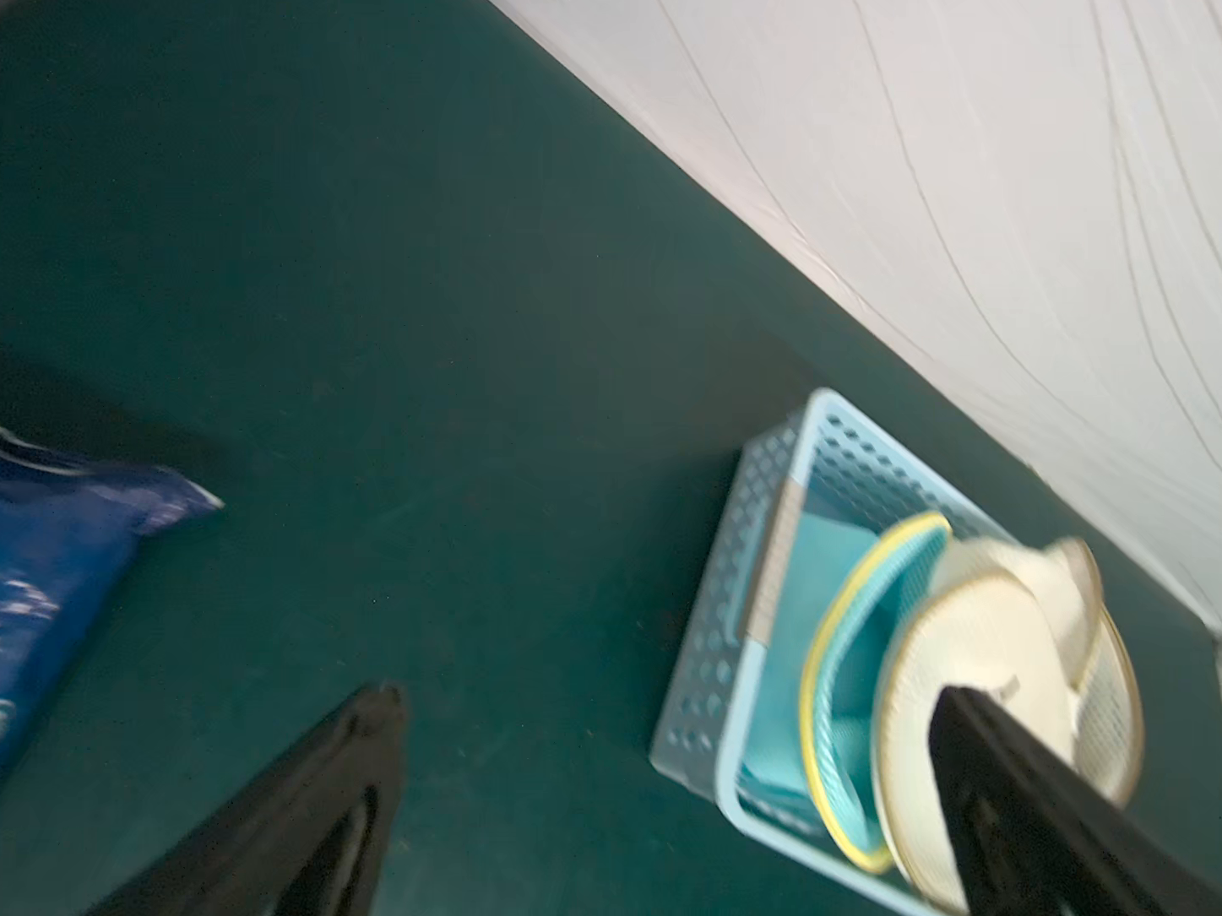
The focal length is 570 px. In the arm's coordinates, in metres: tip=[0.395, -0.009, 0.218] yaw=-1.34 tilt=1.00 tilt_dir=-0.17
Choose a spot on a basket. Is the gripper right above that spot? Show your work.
Basket: pixel (860, 469)
Spot straight below the gripper: (433, 689)
Error right in the image ≈ 0.234 m
Error up in the image ≈ 0.117 m
Image right, in the arm's axes = (cos(yaw), sin(yaw)) = (cos(-1.34), sin(-1.34)) = (0.229, -0.973)
Image up, in the arm's axes = (-sin(yaw), cos(yaw)) = (0.973, 0.229)
Move = error right × image right + error up × image up = 0.234 × (0.229, -0.973) + 0.117 × (0.973, 0.229) = (0.167, -0.201) m
Target = tip + move = (0.395, -0.009) + (0.167, -0.201) = (0.562, -0.210) m
Distance to move = √(0.167² + (-0.201)²) = 0.261 m
Lined up (within 0.02 m)? 0.261 ≥ 0.02, so no
